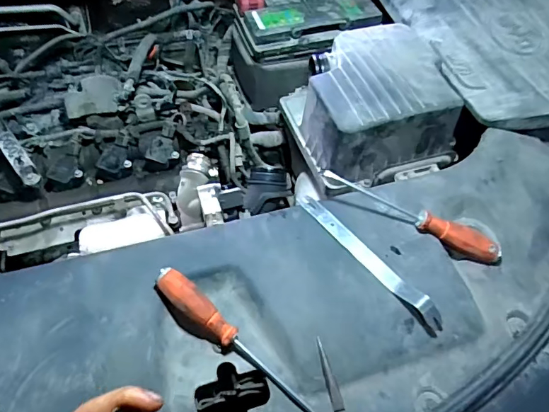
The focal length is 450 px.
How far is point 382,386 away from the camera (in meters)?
0.532

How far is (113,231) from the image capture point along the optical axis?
2.437 feet

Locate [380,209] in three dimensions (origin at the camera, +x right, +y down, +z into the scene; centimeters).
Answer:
(14.7, 0.5, 64.1)

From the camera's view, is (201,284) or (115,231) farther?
(115,231)

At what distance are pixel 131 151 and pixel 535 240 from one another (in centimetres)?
68.6

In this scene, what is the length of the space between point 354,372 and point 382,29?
1.964 feet

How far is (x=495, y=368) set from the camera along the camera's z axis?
55.3cm

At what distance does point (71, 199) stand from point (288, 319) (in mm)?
482

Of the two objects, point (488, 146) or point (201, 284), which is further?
point (488, 146)

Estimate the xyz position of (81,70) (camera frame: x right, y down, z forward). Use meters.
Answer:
(-0.432, -0.302, 0.991)

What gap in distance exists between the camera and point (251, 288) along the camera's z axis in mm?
558

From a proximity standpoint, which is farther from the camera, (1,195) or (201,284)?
(1,195)

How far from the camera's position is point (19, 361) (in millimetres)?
478

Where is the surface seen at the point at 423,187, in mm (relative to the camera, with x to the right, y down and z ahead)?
(212, -27, 661)

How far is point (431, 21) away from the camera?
0.851 meters

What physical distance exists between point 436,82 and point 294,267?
402mm

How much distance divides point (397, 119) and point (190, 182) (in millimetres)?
340

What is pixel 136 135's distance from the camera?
0.848 meters

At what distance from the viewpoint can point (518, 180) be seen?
2.323 feet

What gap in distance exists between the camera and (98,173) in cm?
83.9

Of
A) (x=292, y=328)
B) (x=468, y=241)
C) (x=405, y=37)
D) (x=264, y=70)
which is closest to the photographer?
(x=292, y=328)

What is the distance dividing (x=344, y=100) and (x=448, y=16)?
311 mm

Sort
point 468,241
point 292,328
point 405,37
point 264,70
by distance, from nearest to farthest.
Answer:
point 292,328 → point 468,241 → point 405,37 → point 264,70
